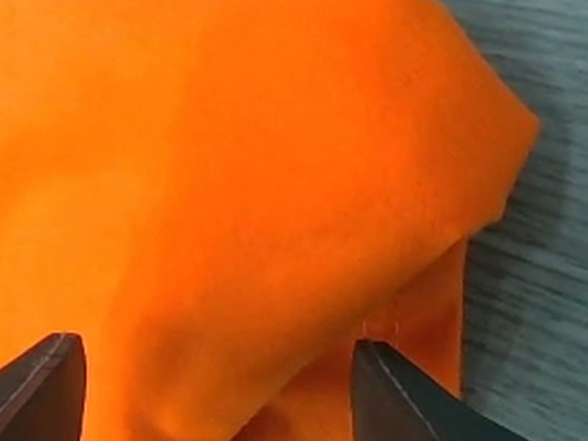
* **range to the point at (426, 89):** 14.1 centimetres
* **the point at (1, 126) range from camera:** 17.3 centimetres
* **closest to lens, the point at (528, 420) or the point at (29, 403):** the point at (29, 403)
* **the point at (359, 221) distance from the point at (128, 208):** 4.5 centimetres
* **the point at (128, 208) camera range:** 15.6 centimetres
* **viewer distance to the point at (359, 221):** 14.0 centimetres
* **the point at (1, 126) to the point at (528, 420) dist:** 12.0 centimetres
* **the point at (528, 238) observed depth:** 16.4 centimetres
